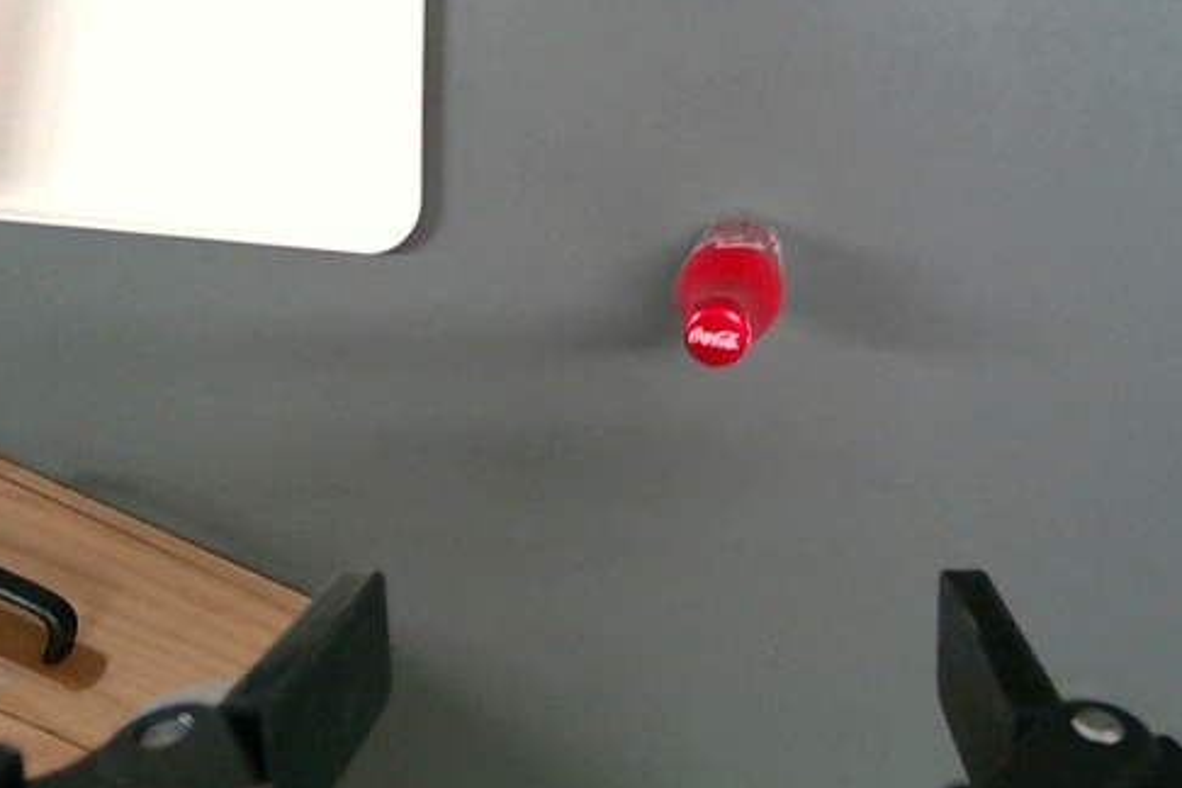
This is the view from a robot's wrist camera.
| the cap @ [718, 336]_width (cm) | 2.9 |
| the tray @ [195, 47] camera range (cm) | 55.3 |
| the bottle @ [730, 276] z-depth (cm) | 45.0 |
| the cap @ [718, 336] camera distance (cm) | 40.9 |
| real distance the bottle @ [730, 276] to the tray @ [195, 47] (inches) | 14.1 |
